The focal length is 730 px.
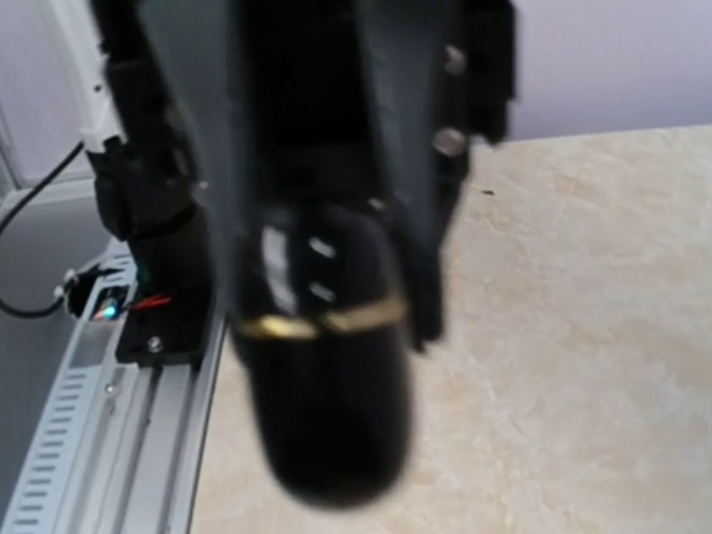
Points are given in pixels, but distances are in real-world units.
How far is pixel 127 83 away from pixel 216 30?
44 mm

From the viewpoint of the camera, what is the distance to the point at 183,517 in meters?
0.43

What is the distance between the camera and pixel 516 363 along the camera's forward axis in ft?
1.62

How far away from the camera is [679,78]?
0.74 metres

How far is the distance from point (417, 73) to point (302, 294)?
0.06 m

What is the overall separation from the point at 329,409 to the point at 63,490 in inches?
17.14

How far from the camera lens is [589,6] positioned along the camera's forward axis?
69.3 centimetres

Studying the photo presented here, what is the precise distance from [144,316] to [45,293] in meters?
0.13

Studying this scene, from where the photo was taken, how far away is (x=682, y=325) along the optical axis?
1.637ft

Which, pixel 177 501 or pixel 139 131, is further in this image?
pixel 177 501

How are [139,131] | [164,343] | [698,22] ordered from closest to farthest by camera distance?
[139,131] < [164,343] < [698,22]

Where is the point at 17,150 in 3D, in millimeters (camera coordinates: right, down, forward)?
(-381, -133, 778)

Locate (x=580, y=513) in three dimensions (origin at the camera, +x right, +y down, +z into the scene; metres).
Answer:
(0.129, 0.140, 0.396)

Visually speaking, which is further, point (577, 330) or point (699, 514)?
point (577, 330)

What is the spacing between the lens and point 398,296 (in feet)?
0.30

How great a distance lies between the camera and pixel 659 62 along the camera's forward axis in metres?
0.73

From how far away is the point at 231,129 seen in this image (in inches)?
4.98

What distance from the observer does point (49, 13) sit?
44.1 centimetres

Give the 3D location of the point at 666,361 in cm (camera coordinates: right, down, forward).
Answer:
(21.2, 6.3, 47.6)

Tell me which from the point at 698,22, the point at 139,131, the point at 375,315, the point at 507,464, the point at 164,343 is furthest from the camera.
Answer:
the point at 698,22

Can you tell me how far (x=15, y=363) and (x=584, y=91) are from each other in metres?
0.61

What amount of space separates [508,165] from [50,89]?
48.3 cm

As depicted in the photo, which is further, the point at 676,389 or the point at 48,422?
the point at 48,422
